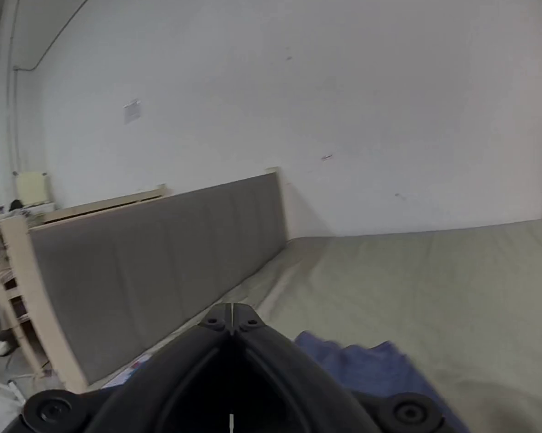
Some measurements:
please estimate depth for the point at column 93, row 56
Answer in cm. 176.8
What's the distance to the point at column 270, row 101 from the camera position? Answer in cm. 127.1
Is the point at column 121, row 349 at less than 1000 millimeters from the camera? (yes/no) Yes.
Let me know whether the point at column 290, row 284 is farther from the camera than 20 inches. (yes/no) Yes.
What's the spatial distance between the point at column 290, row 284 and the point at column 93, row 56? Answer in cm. 263.3
